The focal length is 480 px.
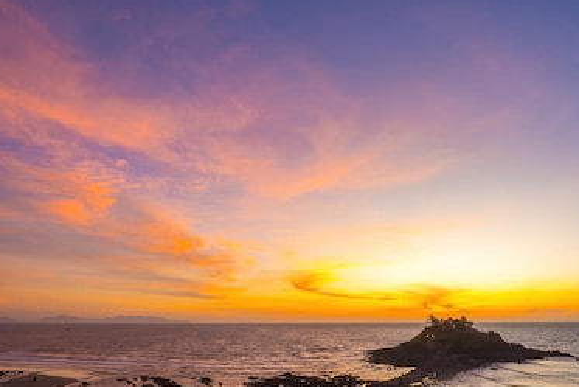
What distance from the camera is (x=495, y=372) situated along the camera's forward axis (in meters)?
71.9

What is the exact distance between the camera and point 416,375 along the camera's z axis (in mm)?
69523

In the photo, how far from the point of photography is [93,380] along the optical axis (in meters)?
67.6

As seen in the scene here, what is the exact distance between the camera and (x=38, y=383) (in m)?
62.0

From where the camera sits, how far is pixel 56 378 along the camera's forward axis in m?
67.4

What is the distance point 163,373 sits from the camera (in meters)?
74.7

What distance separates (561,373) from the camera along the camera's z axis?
68.1m

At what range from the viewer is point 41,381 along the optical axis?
208 feet
